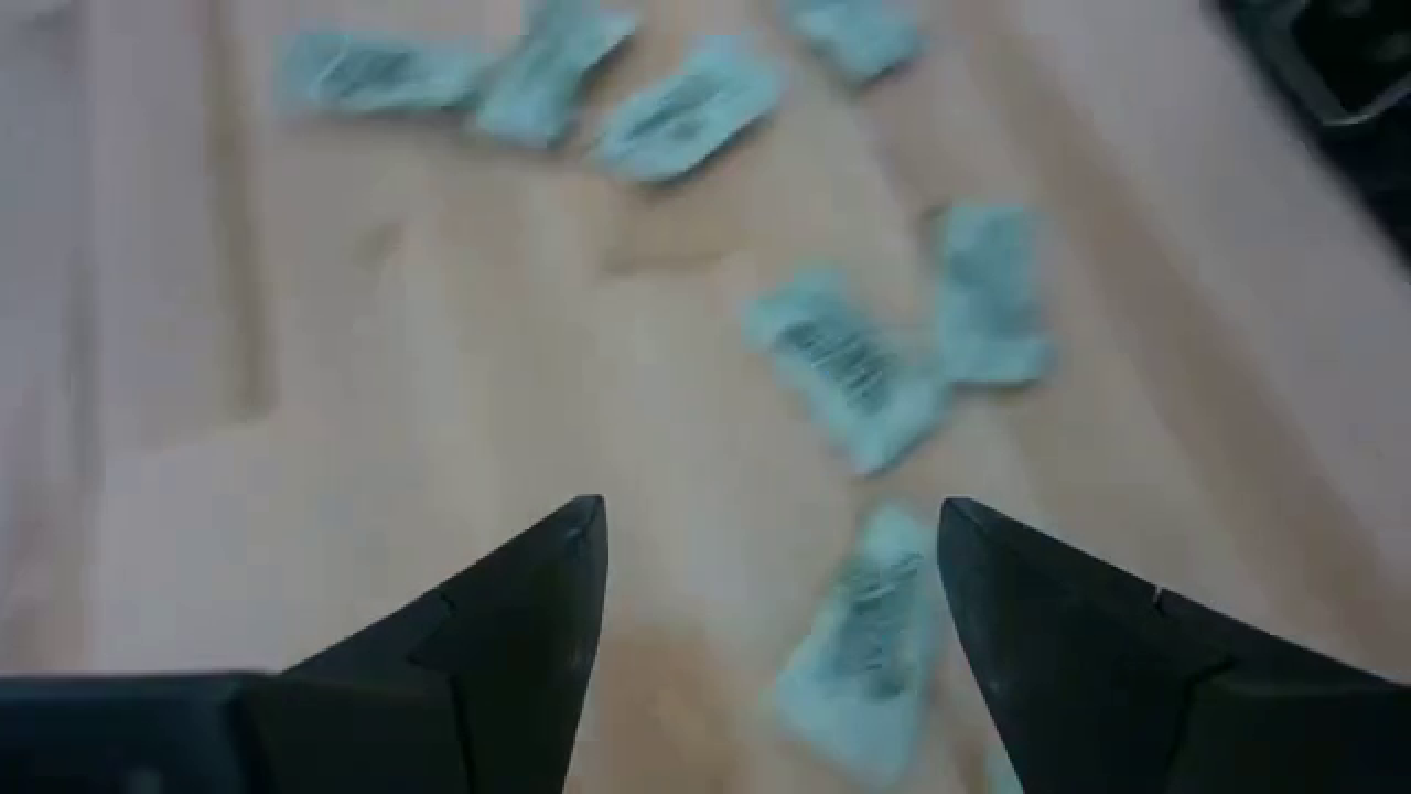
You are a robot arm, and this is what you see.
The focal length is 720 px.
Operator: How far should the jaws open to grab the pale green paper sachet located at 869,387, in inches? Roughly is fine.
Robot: ~1in
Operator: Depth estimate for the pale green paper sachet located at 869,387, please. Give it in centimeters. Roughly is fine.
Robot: ~18cm
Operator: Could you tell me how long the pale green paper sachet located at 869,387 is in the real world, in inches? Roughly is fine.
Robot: ~2in
